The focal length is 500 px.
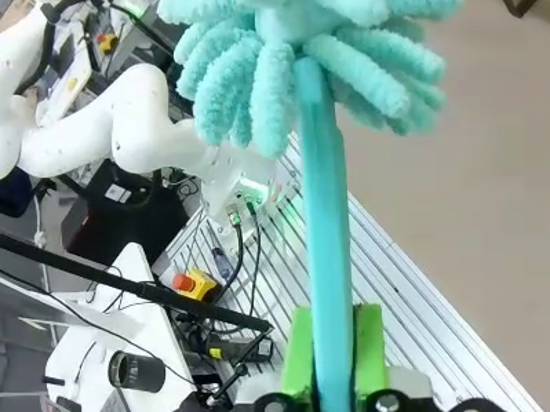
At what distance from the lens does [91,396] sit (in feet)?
3.92

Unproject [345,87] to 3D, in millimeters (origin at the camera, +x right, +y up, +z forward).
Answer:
(14, 24, 101)

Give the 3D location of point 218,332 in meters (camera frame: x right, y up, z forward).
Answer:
(-0.130, -0.285, 1.101)

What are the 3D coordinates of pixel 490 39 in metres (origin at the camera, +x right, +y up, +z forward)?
(0.347, 0.274, 0.732)

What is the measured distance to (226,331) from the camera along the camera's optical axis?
1087 millimetres

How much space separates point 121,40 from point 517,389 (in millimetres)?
2209

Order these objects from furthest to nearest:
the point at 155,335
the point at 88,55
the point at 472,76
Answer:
the point at 88,55, the point at 155,335, the point at 472,76

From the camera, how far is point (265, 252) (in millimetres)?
1101

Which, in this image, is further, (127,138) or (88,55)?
(88,55)

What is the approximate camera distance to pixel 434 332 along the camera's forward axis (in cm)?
67.9

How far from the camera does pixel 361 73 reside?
92 millimetres

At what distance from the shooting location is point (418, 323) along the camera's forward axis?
0.70 meters

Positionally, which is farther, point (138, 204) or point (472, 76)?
point (138, 204)

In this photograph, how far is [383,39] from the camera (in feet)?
0.31

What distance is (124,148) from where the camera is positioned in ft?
2.95

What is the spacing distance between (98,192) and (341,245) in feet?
8.00

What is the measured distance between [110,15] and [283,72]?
8.345ft

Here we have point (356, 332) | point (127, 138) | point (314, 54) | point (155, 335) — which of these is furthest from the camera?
point (155, 335)

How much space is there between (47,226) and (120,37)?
2.27 meters

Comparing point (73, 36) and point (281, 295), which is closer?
point (281, 295)

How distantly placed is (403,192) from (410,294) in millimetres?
158

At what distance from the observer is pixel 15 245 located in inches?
22.45

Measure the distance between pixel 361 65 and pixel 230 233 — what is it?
1.09m
